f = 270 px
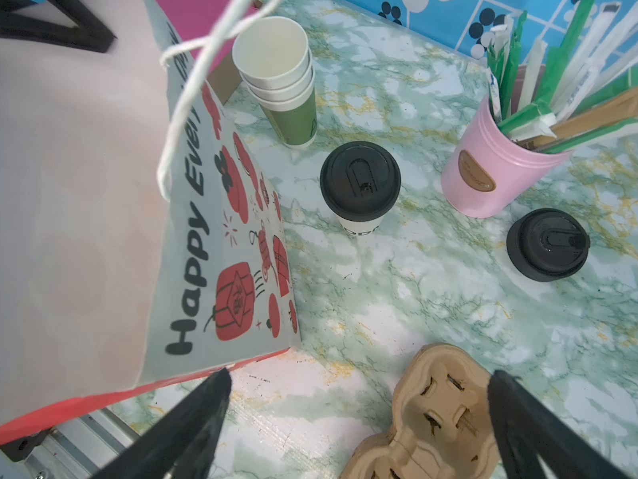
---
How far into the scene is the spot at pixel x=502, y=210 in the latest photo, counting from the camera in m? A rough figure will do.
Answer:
About 0.37 m from the camera.
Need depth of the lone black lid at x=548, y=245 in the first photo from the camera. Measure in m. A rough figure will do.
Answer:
0.31 m or so.
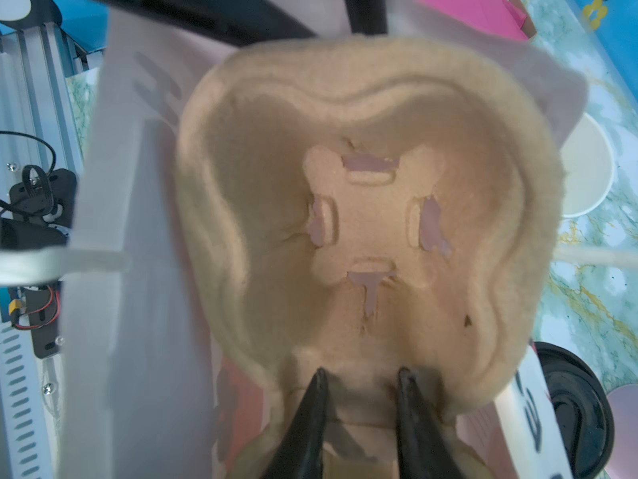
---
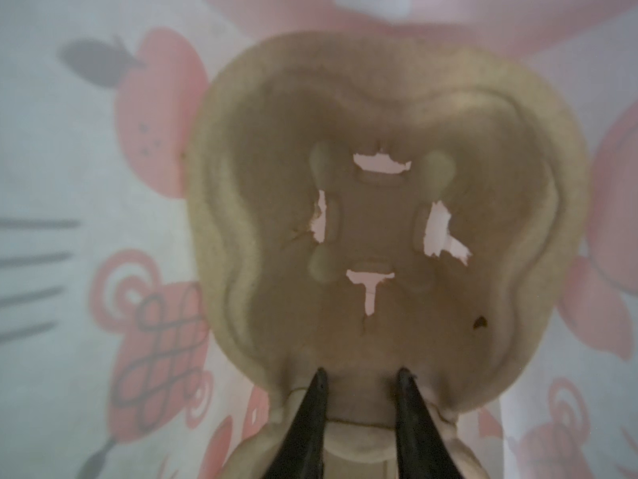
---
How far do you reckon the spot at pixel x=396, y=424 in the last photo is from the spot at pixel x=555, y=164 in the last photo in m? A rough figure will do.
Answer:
Straight line: 0.08 m.
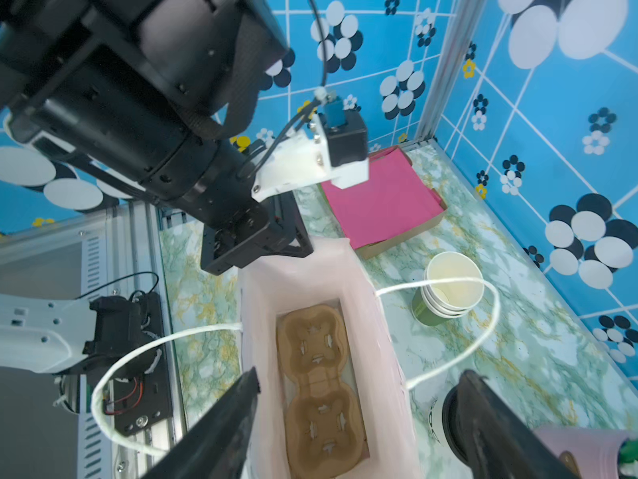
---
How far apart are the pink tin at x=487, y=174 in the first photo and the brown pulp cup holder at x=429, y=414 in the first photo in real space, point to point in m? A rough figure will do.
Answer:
~0.25 m
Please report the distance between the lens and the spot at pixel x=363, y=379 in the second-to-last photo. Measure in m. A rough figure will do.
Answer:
Roughly 0.09 m.
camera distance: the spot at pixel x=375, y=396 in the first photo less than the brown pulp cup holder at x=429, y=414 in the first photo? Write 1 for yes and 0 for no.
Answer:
0
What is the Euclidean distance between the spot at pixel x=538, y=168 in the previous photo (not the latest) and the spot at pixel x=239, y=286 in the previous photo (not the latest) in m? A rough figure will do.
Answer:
Somewhere around 0.09 m.
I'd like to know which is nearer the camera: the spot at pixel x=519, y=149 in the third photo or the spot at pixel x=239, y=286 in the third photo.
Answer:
The spot at pixel x=519, y=149 in the third photo is in front.
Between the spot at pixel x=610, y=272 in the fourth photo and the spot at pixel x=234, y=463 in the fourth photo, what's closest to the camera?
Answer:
It's the spot at pixel x=234, y=463 in the fourth photo.
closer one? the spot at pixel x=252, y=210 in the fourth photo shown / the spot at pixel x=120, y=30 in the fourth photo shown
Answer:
The spot at pixel x=120, y=30 in the fourth photo shown is nearer the lens.
